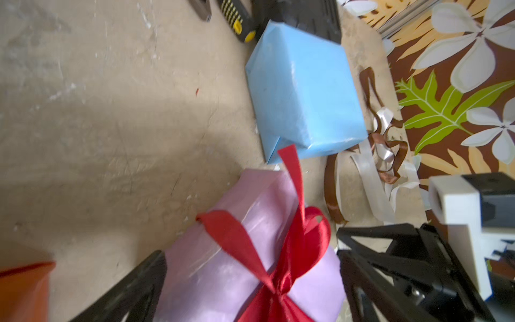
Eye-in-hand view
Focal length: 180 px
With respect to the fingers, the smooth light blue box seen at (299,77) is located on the right.
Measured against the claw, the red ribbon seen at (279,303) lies right.
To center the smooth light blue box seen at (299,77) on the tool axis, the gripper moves 46 millimetres right and 74 millimetres up.
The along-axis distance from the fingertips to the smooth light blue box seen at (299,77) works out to 146 millimetres.
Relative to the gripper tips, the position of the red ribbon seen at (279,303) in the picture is lower.
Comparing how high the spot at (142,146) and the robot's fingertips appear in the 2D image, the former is higher.
